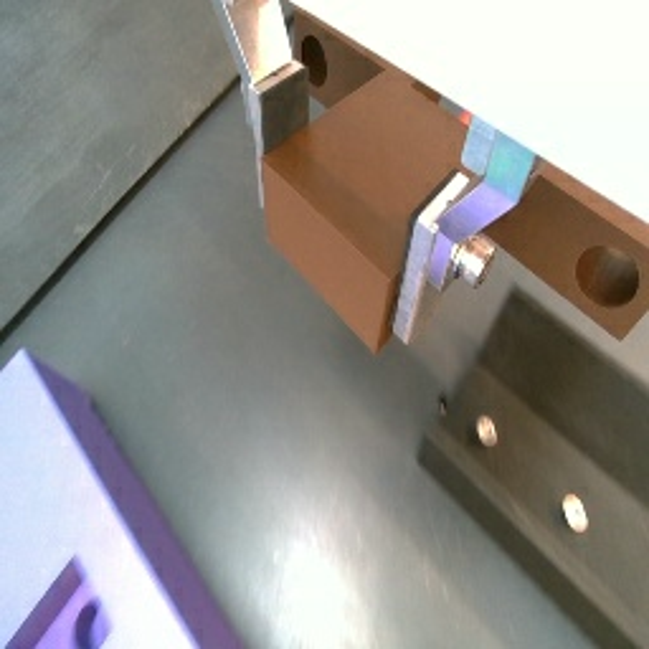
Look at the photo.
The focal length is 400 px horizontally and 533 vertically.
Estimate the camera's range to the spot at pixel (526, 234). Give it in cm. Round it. 17cm
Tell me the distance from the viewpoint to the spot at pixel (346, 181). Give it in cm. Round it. 15cm
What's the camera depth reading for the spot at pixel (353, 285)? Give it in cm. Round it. 14cm
